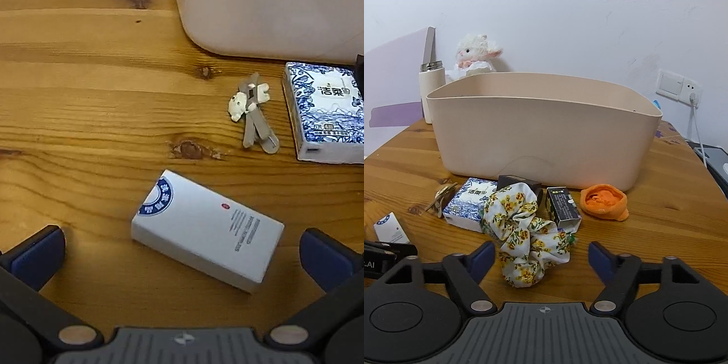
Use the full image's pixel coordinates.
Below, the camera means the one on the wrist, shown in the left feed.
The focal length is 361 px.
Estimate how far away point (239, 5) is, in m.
0.201
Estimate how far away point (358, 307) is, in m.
0.068
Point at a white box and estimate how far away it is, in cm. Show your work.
Location: (208, 229)
Endpoints: (143, 202), (270, 261)
Span in the image = √((270 - 143)² + (261 - 202)²) = 140 px
Actual span ≈ 5.9 cm
Depth = focal length · actual span / span in the image = 361 · 5.9 / 140 = 15.2 cm
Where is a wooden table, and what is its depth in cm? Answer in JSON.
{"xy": [15, 60], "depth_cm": 22.6}
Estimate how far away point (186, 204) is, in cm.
15.3
